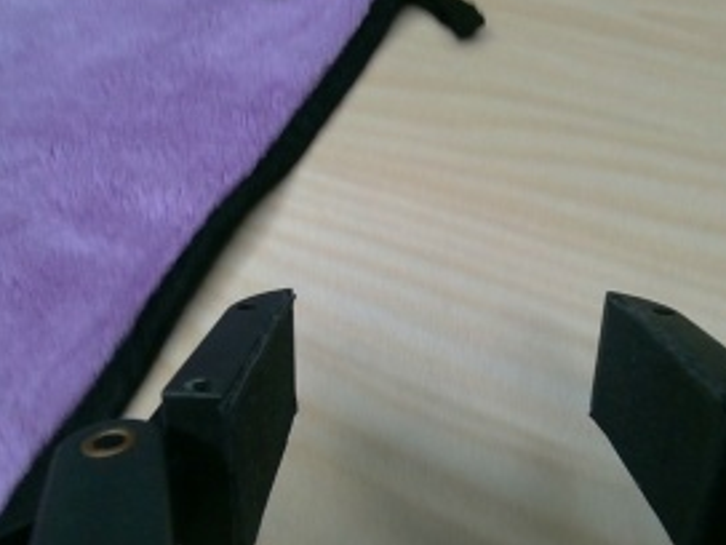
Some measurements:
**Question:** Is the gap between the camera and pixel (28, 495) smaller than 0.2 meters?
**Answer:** Yes.

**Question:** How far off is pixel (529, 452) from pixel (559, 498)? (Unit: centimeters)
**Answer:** 1.0 centimeters.

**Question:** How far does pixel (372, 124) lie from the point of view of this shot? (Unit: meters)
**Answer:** 0.176 meters.

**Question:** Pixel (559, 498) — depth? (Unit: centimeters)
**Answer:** 11.2 centimeters.

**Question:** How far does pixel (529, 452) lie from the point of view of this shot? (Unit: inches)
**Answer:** 4.6 inches.

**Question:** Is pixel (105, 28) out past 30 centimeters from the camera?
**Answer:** No.

